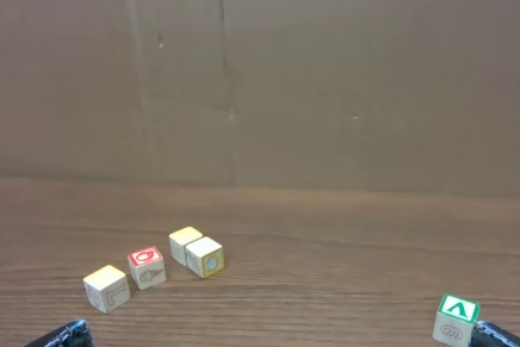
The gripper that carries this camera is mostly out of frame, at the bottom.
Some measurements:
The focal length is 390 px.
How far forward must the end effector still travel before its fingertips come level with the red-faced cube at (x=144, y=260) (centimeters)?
26.9
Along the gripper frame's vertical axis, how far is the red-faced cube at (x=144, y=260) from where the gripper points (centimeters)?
15.5 down
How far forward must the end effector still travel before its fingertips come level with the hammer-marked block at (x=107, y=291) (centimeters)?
22.8
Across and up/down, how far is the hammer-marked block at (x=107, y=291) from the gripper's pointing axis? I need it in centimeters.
16.5 to the left; 16.3 down
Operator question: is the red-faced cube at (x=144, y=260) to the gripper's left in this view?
Yes.
